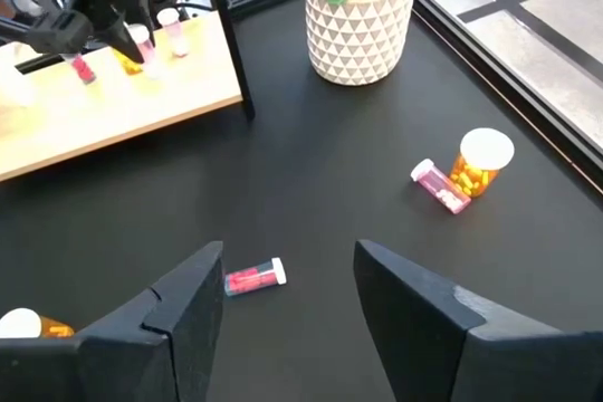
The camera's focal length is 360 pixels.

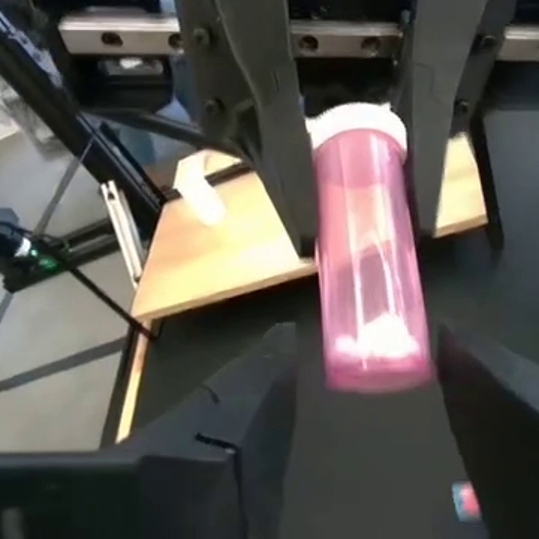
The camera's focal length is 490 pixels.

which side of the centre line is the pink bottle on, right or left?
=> Right
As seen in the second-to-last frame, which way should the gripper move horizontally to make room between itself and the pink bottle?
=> Left
